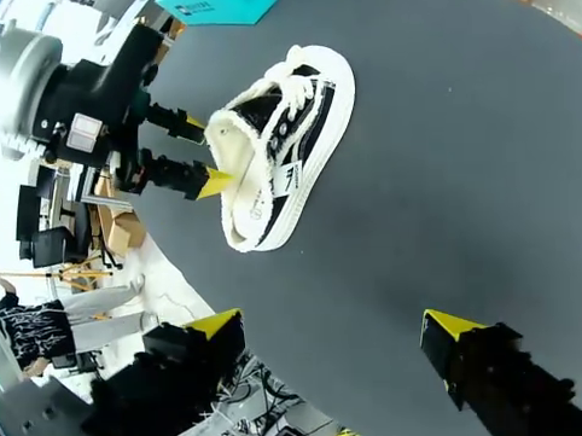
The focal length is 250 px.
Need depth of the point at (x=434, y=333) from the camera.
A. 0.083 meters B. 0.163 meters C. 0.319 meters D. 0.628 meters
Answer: A
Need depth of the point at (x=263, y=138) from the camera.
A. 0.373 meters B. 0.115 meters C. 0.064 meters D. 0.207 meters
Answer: D
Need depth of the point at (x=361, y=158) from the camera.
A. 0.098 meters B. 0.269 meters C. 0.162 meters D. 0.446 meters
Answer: B
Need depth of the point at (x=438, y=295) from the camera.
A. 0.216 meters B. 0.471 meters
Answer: A
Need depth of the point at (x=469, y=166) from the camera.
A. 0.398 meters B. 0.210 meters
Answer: B
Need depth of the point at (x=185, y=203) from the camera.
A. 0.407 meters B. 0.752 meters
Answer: A
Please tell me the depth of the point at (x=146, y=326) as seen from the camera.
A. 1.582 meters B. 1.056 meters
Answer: A
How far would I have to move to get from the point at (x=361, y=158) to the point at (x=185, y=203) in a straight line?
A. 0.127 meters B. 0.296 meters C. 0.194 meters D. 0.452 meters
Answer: B
